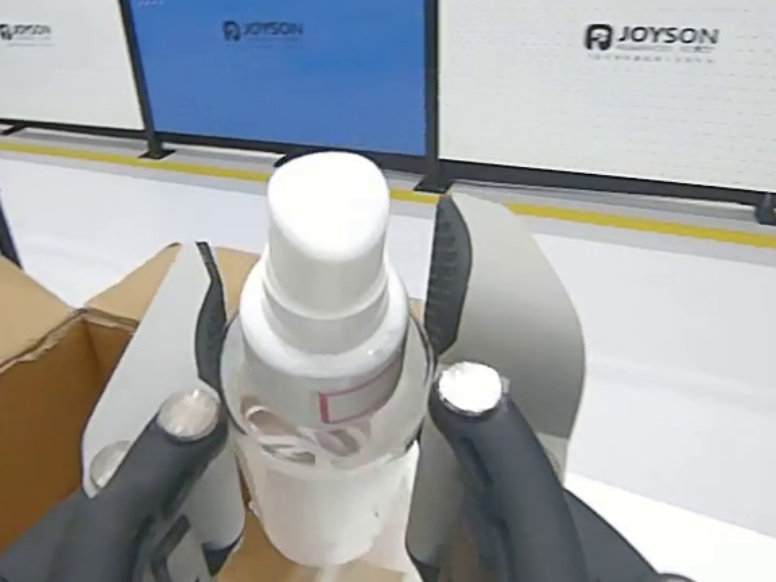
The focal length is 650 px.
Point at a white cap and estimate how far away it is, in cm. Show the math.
Pixel: (324, 271)
Edge pixels: (322, 327), (330, 153)
Apparent size = sqrt((330 - 322)**2 + (327 - 153)**2) = 174 px
True size ~ 2.4 cm
Depth = focal length * true size / apparent size = 650 * 2.4 / 174 = 9.0 cm
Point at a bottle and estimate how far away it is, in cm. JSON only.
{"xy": [324, 369], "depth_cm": 9.4}
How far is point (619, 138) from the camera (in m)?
2.306
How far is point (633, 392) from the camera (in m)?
1.453
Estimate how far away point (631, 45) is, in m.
2.166
